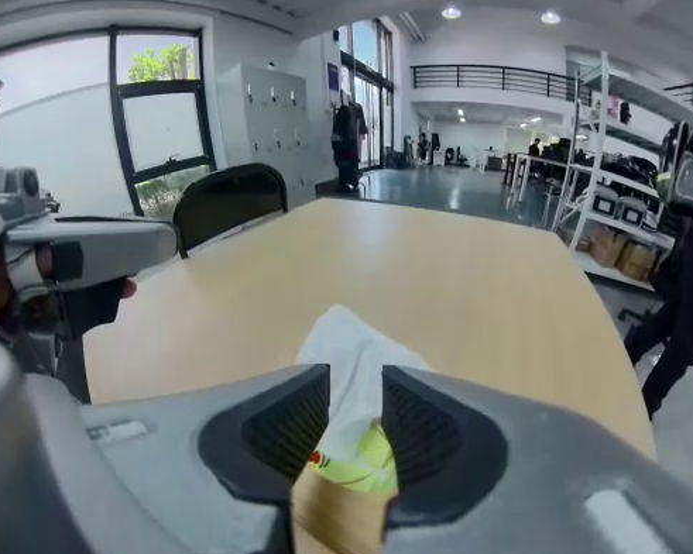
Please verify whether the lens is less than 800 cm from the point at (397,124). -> yep
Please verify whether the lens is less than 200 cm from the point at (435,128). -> nope
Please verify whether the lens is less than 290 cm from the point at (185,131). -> yep
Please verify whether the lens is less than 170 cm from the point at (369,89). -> nope
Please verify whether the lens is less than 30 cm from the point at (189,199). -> nope
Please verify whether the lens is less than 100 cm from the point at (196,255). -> yep
